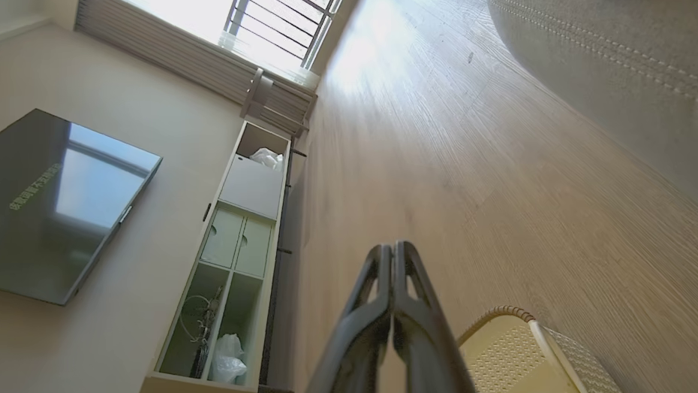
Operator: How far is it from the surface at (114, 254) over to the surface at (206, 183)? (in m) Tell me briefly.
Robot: Close to 0.77 meters.
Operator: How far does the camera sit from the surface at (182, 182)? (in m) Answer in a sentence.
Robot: It's roughly 2.45 meters from the lens.
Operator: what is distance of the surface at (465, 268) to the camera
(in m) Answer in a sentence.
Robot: That's 0.75 meters.
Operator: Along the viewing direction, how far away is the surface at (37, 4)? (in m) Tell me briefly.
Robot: Approximately 3.05 meters.
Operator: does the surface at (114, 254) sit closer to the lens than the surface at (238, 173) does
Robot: Yes
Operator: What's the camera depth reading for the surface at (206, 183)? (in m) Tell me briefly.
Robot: Around 2.53 meters.
